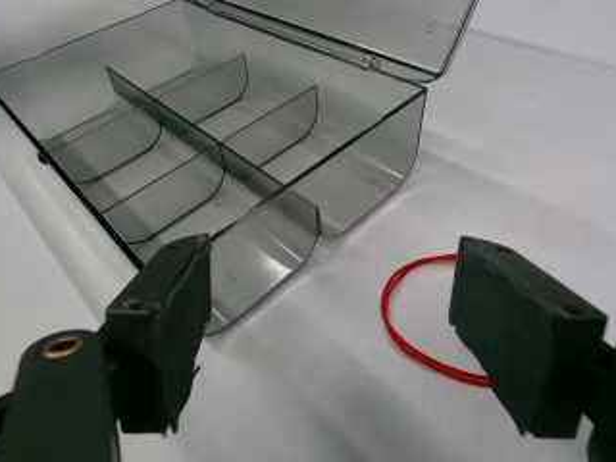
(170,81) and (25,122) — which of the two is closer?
(25,122)

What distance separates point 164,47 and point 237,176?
13.2 centimetres

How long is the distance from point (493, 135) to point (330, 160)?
0.113 meters

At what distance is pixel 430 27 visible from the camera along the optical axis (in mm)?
161

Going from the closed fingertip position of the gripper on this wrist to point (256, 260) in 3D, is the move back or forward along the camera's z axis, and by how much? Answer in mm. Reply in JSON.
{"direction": "forward", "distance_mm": 28}

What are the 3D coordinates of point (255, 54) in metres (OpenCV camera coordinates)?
(-0.029, -0.096, 0.226)

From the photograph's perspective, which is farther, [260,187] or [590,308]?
[260,187]

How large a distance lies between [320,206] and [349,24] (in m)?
0.088

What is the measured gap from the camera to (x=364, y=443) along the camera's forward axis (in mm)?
122

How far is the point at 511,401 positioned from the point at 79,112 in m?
0.262

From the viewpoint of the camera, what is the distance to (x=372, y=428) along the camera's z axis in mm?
124

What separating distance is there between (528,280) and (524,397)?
0.019 m

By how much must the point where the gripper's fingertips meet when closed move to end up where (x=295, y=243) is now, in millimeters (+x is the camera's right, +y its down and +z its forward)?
(-9, -2, 39)

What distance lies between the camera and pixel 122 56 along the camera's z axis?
24.4cm

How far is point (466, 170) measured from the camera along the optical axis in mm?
195

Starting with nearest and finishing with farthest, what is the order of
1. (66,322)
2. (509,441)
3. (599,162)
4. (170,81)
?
(509,441)
(66,322)
(599,162)
(170,81)

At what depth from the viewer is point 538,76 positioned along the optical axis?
0.792 feet

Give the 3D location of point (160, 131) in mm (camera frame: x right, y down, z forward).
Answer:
(-81, -54, 225)

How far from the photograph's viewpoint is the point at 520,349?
2.76 inches

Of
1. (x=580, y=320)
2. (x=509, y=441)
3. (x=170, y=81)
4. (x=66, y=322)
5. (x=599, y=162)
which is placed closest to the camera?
(x=580, y=320)

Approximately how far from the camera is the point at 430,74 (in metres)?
0.160

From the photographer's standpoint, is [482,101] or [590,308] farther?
[482,101]

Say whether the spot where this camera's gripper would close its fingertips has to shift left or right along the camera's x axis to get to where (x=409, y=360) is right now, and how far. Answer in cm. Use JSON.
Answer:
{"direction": "right", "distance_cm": 2.9}

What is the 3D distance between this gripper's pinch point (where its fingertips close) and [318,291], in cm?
4.8

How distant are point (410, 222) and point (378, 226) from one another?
0.014 meters

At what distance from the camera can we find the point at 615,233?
16.4 centimetres

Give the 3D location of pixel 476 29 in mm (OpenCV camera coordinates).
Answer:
(113, -136, 286)
